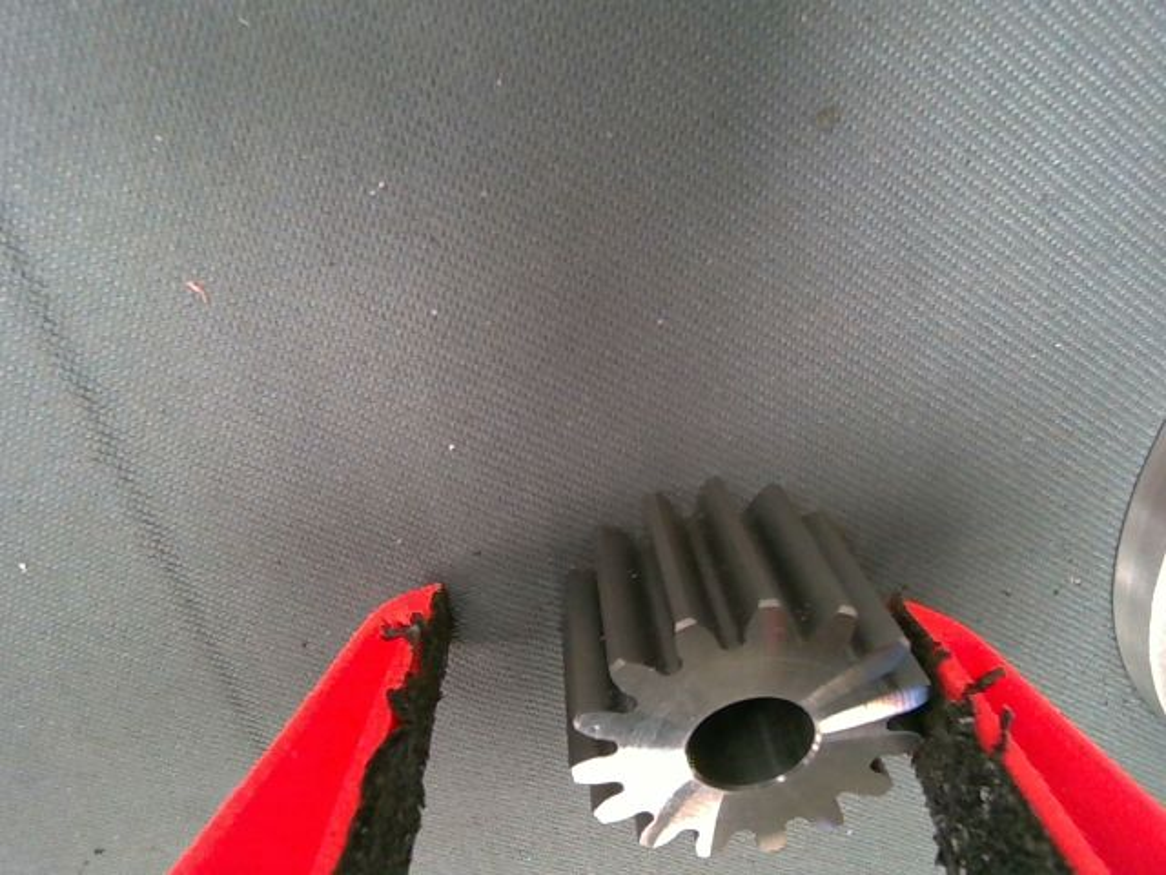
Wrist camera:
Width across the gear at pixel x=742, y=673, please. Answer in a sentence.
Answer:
The true width of the gear at pixel x=742, y=673 is 0.039 metres.
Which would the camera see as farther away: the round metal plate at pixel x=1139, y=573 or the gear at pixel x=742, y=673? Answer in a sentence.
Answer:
Of the pair the round metal plate at pixel x=1139, y=573 and the gear at pixel x=742, y=673, the one farther out is the round metal plate.
